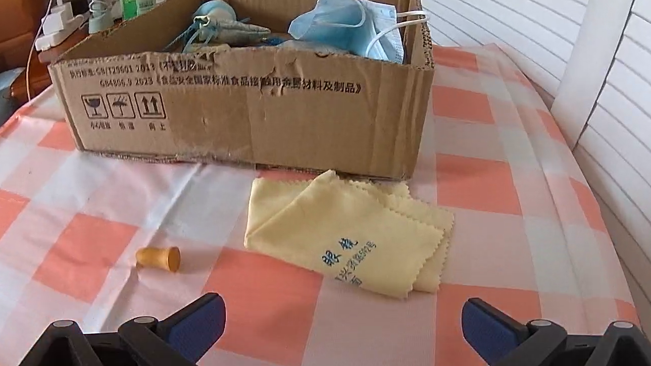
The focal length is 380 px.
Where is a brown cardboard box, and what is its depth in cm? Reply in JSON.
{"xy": [255, 106], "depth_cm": 20.1}
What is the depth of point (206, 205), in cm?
21.1
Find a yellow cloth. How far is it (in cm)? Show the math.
Location: (376, 238)
Opposite edges: (249, 203), (446, 252)
Span in the image = √((446 - 249)² + (252 - 203)²) = 203 px
True span ≈ 11.2 cm
Depth = focal length · true span / span in the image = 380 · 11.2 / 203 = 21.0 cm
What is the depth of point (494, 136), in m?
0.284
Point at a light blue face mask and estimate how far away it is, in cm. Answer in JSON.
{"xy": [358, 26], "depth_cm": 30.0}
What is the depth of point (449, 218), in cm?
21.3
